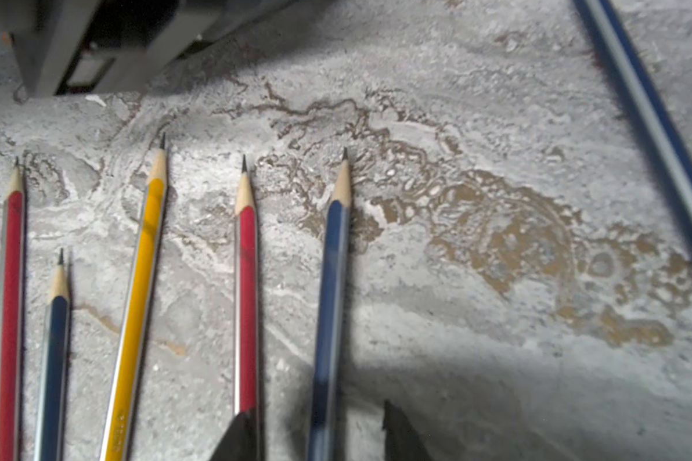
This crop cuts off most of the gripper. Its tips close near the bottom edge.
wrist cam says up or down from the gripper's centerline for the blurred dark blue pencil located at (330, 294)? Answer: up
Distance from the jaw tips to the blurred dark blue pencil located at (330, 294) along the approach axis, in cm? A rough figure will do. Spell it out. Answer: three centimetres
